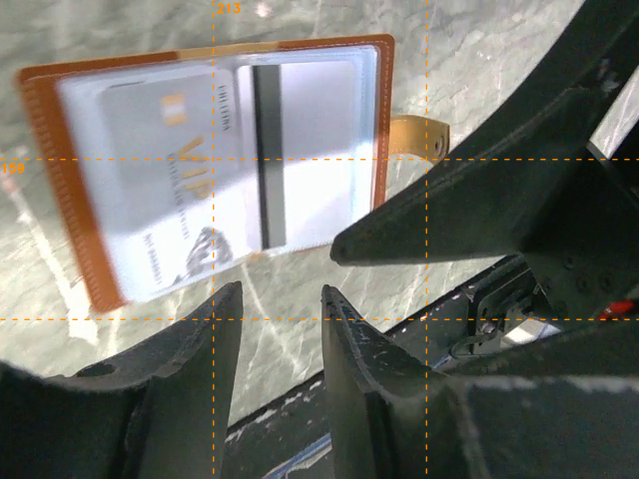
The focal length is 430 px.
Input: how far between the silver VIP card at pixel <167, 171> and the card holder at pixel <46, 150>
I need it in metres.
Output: Roughly 0.043 meters
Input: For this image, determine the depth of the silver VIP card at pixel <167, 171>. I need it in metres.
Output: Roughly 0.172 meters
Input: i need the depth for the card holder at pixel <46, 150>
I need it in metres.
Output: Roughly 0.149 meters
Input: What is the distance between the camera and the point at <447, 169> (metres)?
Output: Roughly 0.143 meters
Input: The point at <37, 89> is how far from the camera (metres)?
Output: Roughly 0.141 meters
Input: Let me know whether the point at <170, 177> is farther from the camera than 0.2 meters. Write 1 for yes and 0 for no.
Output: 0
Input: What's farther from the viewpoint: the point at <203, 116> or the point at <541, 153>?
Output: The point at <203, 116>
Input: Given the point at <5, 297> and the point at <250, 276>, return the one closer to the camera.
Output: The point at <5, 297>
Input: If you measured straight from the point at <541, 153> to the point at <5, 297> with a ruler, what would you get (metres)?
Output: Roughly 0.205 meters
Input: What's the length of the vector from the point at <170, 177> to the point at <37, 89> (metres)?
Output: Roughly 0.054 meters
